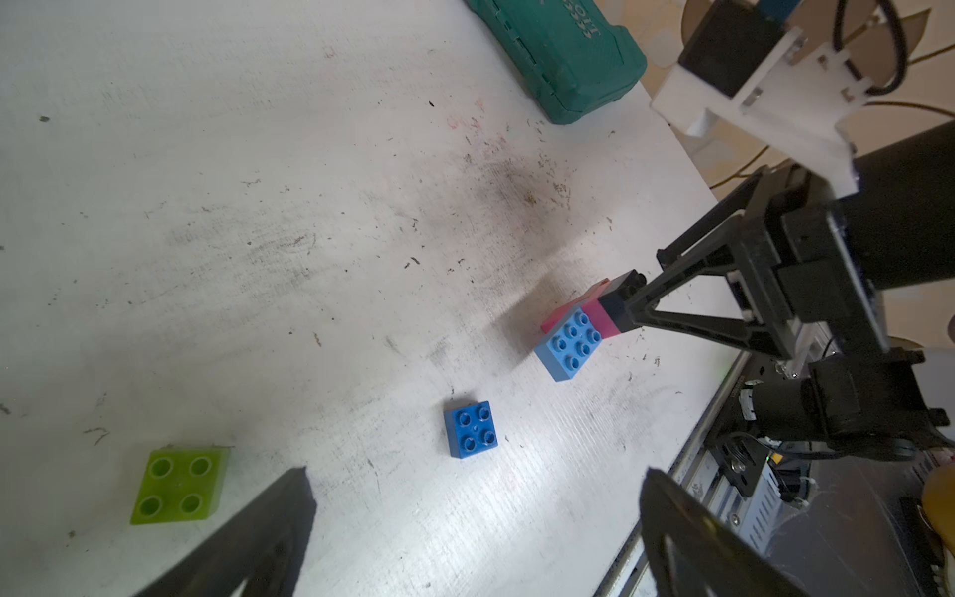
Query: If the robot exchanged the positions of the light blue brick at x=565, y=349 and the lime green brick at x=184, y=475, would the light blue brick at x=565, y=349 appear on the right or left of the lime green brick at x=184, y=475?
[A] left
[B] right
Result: A
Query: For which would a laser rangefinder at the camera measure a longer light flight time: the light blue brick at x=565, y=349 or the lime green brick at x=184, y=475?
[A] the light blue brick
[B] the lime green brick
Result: A
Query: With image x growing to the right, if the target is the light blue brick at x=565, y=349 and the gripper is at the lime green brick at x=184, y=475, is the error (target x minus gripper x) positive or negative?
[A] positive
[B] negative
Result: A
